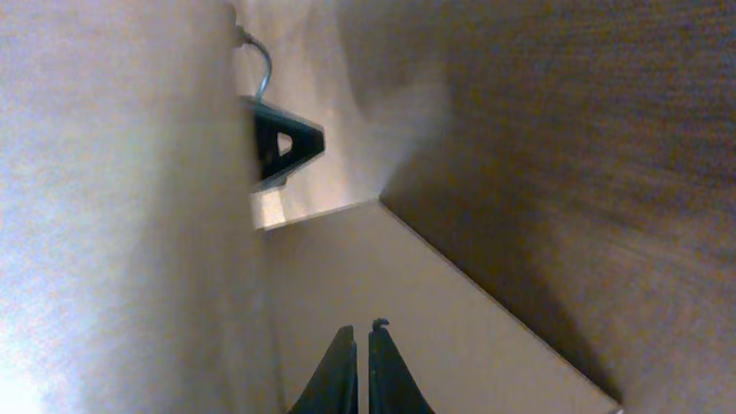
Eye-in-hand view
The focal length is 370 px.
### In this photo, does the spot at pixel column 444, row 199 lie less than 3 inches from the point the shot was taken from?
nope

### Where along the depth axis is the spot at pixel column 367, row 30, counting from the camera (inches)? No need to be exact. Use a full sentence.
Relative to the camera, the spot at pixel column 367, row 30 sits at a depth of 9 inches.

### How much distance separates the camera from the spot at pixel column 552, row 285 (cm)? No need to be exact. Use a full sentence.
The estimated depth of the spot at pixel column 552, row 285 from the camera is 13 centimeters.

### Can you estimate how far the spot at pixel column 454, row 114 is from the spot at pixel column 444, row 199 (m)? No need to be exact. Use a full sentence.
The vector from the spot at pixel column 444, row 199 to the spot at pixel column 454, row 114 has a length of 0.04 meters.

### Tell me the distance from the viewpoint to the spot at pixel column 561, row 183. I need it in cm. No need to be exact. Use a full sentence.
The distance from the camera to the spot at pixel column 561, row 183 is 12 centimeters.

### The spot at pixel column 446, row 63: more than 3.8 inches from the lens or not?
yep

